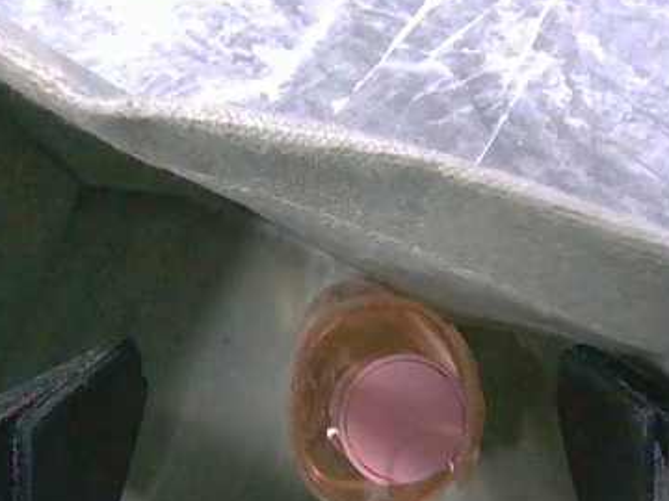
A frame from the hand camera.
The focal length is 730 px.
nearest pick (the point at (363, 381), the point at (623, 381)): The point at (623, 381).
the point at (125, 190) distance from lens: 0.361 metres.
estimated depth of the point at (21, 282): 0.324 metres.
